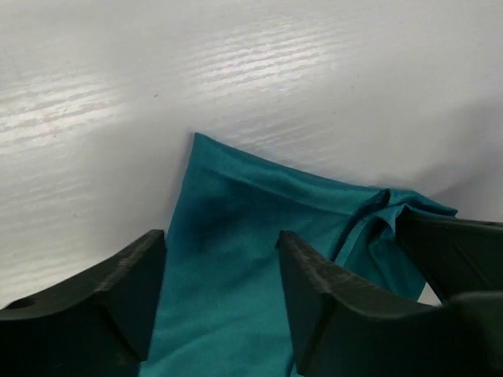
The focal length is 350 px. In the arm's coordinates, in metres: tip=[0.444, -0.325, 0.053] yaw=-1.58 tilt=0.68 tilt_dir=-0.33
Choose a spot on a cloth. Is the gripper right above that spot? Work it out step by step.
Cloth: pixel (221, 354)
Going straight down, the gripper lands at: (205, 210)
Error right in the picture ≈ 0.007 m
Error up in the picture ≈ -0.093 m
Picture right, in the arm's axes = (cos(yaw), sin(yaw)) = (cos(-1.58), sin(-1.58)) = (-0.009, -1.000)
Picture up, in the arm's axes = (-sin(yaw), cos(yaw)) = (1.000, -0.009)
Move = error right · picture right + error up · picture up = 0.007 · (-0.009, -1.000) + (-0.093) · (1.000, -0.009) = (-0.093, -0.006) m
Goal = tip + move = (0.444, -0.325) + (-0.093, -0.006) = (0.351, -0.331) m
Distance to move = √((-0.093)² + (-0.006)²) = 0.093 m
Lined up (within 0.02 m)? 0.093 ≥ 0.02, so no
